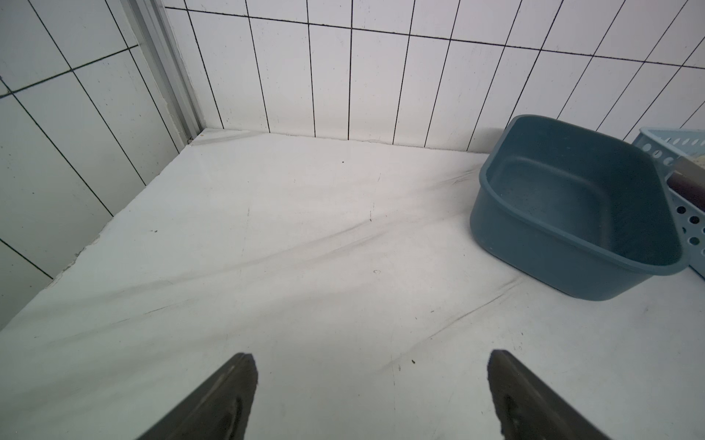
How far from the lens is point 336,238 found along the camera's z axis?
25.0 cm

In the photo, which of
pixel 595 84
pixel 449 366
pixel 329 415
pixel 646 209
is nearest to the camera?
pixel 329 415

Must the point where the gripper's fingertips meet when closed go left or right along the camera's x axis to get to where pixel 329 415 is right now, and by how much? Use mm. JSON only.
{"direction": "left", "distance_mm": 20}

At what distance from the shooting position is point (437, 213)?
0.289 metres

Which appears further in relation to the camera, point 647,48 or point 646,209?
point 647,48

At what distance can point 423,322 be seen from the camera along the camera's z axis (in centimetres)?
19.8

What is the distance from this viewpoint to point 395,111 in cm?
39.3

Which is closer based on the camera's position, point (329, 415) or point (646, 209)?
point (329, 415)

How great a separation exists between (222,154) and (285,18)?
18.8cm

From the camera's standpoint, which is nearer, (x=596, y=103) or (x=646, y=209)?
(x=646, y=209)

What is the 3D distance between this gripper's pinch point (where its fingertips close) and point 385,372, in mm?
92

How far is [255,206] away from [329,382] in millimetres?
185

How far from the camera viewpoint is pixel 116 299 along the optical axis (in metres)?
0.190

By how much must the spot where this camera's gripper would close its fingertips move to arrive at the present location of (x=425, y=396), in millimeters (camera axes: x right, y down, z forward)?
(42, 60, 69)

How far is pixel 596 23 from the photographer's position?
1.041 feet

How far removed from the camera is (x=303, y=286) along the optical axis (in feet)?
0.690

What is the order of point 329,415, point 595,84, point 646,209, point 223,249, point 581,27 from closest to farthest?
point 329,415 → point 223,249 → point 646,209 → point 581,27 → point 595,84

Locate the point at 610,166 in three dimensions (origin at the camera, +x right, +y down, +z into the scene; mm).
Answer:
(329, -67, 325)

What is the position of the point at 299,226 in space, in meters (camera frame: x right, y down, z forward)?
(-0.064, 0.006, 0.258)

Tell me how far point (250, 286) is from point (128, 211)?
0.560 ft

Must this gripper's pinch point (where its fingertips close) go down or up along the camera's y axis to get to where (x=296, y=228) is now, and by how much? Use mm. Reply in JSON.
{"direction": "up", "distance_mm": 42}

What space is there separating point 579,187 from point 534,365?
0.284 metres

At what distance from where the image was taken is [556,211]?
310mm

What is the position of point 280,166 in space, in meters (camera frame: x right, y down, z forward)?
(-0.108, -0.067, 0.331)

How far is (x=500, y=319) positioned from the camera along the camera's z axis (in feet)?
0.674

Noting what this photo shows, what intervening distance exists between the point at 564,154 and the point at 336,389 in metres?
0.410

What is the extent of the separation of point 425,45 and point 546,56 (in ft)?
0.556
